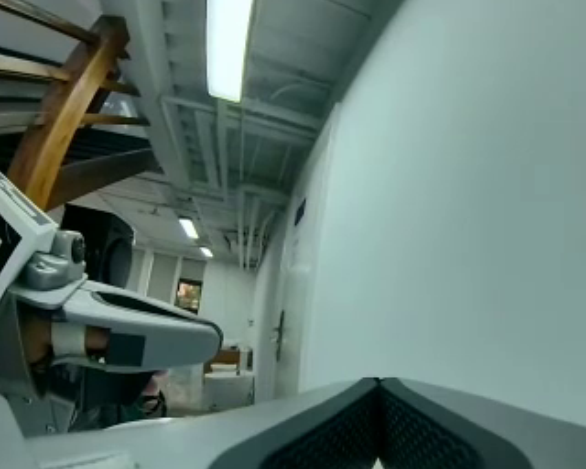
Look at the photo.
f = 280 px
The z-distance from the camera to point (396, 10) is 76.8 centimeters.
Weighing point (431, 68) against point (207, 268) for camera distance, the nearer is point (431, 68).
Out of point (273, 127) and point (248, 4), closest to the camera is point (248, 4).
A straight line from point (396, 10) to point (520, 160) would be 88.4 centimeters long.
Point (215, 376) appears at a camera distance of 337.4 centimeters.
